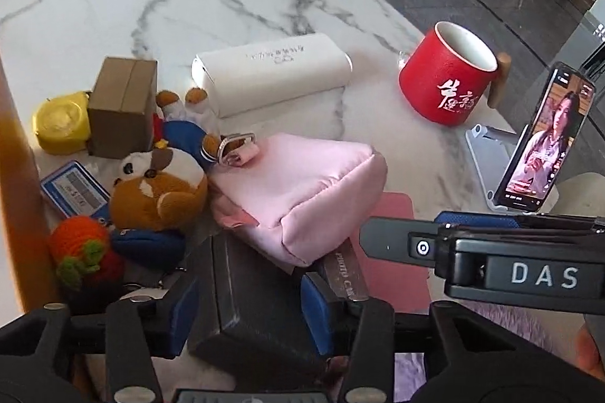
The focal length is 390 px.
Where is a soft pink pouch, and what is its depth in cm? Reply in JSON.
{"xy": [301, 196], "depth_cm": 20.4}
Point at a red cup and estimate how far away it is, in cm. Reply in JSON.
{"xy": [448, 73], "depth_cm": 35.3}
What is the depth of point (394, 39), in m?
0.496
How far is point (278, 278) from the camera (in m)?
0.212
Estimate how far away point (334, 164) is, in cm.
22.3
